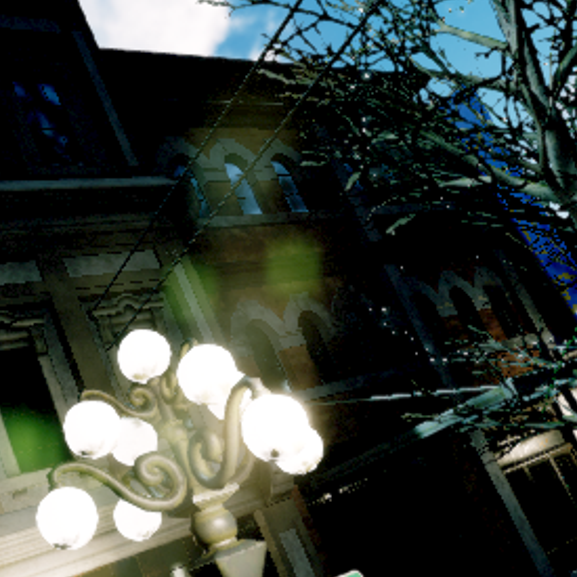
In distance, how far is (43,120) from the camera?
29.3 feet

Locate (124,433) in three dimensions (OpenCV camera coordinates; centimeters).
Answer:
(-78, 70, 311)

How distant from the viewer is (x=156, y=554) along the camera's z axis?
6475 millimetres

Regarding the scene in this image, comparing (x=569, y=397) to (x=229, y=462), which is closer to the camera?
(x=229, y=462)

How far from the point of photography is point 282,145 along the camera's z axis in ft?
39.3

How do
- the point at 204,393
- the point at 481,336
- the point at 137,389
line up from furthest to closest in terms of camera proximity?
the point at 481,336, the point at 137,389, the point at 204,393

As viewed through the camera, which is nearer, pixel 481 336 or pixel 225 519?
pixel 225 519

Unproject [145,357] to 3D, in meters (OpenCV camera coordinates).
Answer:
(-0.64, 0.31, 2.95)

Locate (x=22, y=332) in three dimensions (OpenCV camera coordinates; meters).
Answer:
(-2.89, 0.46, 6.98)

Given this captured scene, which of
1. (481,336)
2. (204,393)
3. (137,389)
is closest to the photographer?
(204,393)

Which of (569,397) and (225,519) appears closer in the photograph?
(225,519)

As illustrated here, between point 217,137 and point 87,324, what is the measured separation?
15.5 feet

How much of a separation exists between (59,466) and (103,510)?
12.9 feet

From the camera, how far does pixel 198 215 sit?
9.36 metres

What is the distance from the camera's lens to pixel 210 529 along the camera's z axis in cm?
269

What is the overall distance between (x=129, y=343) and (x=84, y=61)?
7.77m

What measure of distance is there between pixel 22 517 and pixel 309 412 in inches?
179

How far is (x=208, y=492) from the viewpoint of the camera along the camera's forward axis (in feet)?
8.96

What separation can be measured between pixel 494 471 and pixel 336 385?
2848mm

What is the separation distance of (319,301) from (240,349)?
1.89 meters

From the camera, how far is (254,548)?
2.70 m

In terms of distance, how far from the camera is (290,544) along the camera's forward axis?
746 cm

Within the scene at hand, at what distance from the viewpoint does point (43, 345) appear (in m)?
7.06
